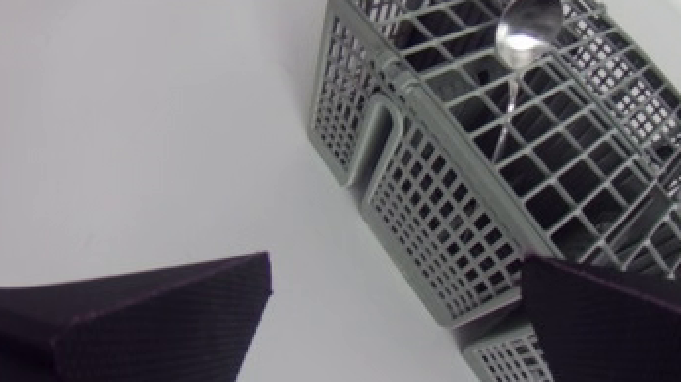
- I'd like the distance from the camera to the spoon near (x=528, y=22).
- 15.8 centimetres
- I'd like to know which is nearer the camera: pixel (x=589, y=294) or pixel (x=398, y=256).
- Pixel (x=589, y=294)
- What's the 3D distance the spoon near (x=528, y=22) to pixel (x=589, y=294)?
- 12.7 centimetres
